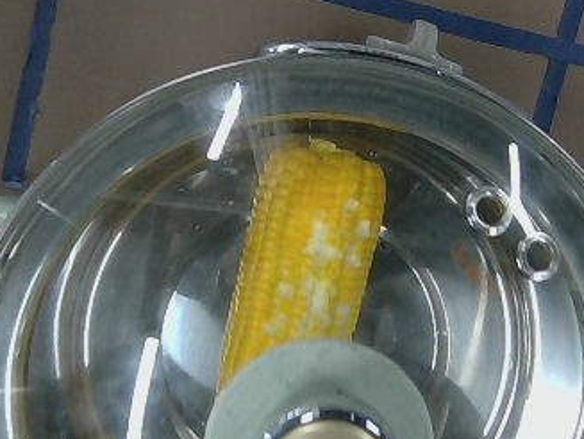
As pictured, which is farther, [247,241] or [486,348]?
[486,348]

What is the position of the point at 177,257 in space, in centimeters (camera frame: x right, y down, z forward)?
(-5.1, 1.7, 36.9)

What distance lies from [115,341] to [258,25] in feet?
0.537

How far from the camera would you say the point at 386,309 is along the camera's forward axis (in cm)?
37.8

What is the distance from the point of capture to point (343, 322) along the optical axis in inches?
12.61

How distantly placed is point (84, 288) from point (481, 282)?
16.4 centimetres

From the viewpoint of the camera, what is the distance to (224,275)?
374mm

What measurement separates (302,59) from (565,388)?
0.154 meters

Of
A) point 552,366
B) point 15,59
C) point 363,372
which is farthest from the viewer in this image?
point 15,59

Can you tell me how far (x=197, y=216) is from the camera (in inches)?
14.05

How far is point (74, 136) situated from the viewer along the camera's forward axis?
1.316 ft

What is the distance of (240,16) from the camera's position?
0.399 meters

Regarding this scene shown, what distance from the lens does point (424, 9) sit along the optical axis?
402mm

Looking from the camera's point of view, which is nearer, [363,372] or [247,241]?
[363,372]

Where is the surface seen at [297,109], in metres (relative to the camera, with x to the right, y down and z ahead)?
(0.002, -0.036, 0.279)

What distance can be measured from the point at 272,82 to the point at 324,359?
0.300 feet

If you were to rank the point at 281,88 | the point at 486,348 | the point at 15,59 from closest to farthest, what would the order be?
the point at 281,88, the point at 486,348, the point at 15,59

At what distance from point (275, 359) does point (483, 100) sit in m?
0.106

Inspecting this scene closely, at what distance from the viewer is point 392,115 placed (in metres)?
0.276

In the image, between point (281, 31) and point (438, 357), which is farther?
point (281, 31)

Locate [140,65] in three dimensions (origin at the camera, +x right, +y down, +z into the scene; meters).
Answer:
(-0.072, -0.073, 0.399)

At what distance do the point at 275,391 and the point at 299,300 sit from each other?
0.080 meters

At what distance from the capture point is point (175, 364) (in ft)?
1.229
